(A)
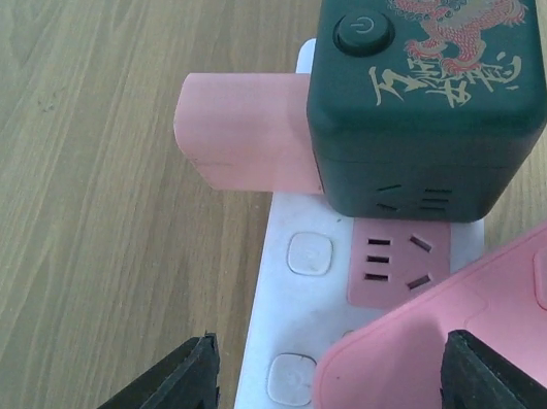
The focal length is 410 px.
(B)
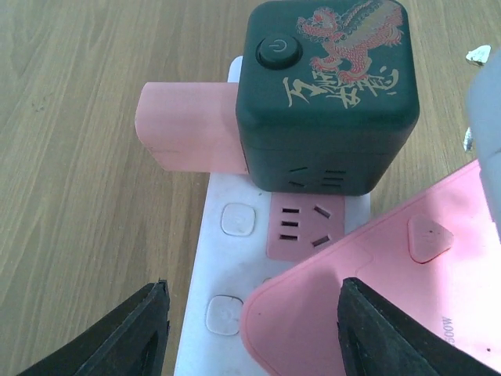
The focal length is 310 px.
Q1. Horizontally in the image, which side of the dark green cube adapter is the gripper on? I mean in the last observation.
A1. left

